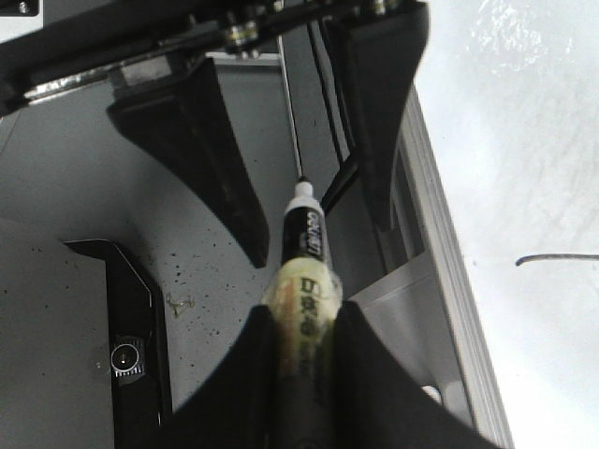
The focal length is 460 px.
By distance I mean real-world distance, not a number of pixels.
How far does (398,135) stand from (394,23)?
0.032m

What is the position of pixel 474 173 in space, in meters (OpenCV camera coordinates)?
(0.113, -0.027, 0.304)

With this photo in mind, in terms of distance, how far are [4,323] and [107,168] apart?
2.084 ft

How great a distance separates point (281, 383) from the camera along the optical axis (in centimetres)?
9.5

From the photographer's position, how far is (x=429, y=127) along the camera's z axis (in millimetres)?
330

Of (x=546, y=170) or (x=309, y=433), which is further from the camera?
(x=546, y=170)

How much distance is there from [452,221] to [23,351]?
20.88 inches

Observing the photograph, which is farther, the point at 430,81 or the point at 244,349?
the point at 430,81

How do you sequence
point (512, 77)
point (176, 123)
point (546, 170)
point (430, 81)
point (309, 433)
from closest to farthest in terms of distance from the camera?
1. point (309, 433)
2. point (176, 123)
3. point (546, 170)
4. point (512, 77)
5. point (430, 81)

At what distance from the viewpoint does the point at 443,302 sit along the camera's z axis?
0.298 m

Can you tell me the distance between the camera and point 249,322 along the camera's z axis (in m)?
0.102

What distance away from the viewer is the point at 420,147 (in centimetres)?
32.9

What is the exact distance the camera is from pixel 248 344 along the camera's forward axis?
3.60 inches

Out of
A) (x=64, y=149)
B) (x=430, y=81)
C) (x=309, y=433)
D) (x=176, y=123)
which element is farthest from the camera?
(x=64, y=149)

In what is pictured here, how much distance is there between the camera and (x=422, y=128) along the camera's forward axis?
33.2 centimetres

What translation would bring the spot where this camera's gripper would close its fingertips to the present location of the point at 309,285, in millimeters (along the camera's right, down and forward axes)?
(1, -13, 3)

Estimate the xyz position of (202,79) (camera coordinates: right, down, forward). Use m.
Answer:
(-0.028, -0.037, 0.127)

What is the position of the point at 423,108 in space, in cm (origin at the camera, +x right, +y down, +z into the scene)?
(8.8, -7.7, 33.6)

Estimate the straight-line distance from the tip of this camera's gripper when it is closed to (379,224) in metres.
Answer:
0.051

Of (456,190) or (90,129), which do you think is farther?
(90,129)

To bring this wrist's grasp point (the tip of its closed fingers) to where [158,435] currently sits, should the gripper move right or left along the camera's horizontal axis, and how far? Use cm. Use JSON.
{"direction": "left", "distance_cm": 2.0}

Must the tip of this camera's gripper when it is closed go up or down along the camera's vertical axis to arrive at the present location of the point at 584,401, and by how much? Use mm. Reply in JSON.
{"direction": "down", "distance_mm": 67}

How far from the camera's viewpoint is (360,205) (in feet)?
1.859

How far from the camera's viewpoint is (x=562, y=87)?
0.916ft

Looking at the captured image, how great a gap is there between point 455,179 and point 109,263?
29.81 inches

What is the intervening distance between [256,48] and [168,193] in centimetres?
105.0

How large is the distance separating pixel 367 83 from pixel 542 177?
0.202 metres
